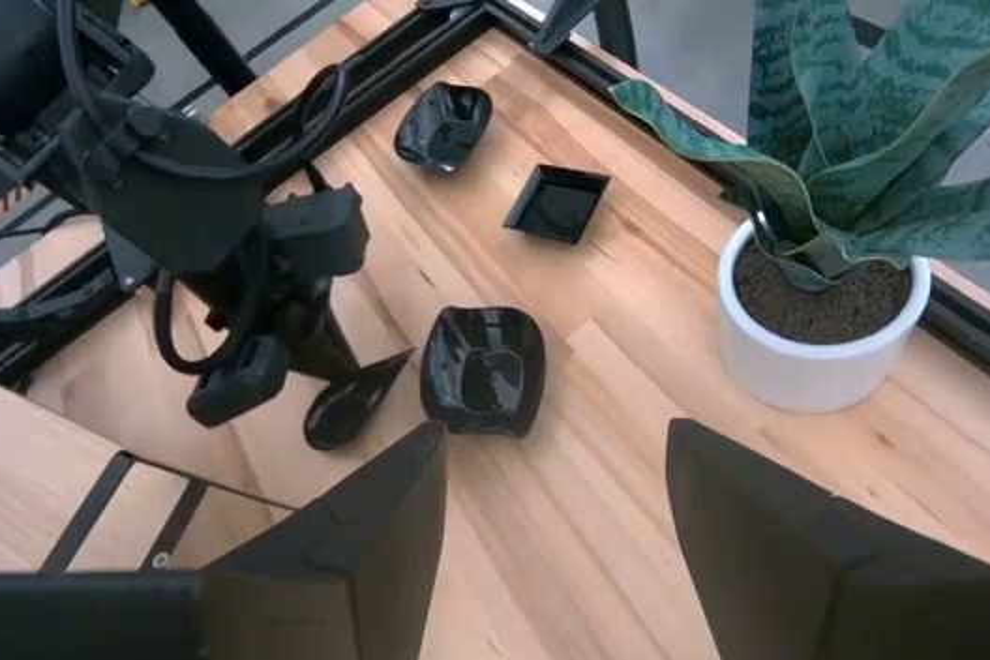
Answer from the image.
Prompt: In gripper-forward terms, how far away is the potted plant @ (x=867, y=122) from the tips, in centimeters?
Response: Around 15.7 cm.

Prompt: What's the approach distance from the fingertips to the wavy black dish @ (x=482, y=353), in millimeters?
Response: Around 262 mm.

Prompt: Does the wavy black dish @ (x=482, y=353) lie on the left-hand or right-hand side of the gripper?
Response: Left.

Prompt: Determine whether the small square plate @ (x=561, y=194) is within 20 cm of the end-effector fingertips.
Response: No.

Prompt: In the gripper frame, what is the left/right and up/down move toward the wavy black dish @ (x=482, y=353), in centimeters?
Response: 2.5 cm left / 8.6 cm down.

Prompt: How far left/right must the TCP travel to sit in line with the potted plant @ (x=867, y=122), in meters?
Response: 0.132 m right.

